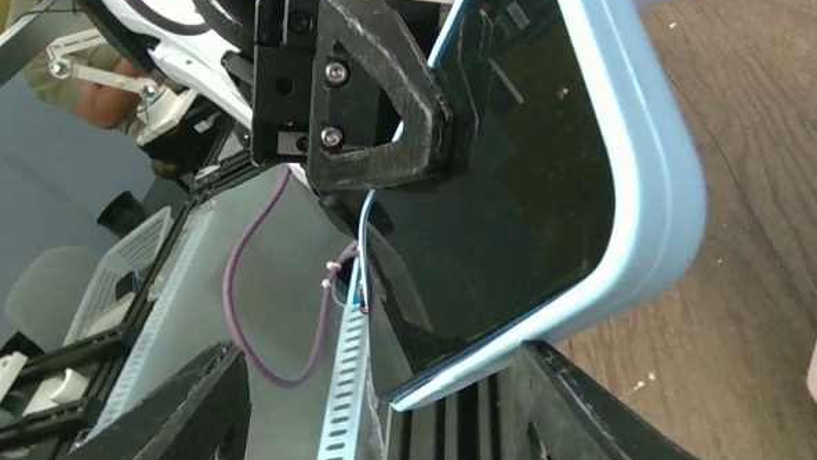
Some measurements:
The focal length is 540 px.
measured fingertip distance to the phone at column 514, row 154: 0.046 m.
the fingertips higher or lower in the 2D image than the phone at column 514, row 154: Lower.
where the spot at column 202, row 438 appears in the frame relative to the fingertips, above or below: Below.
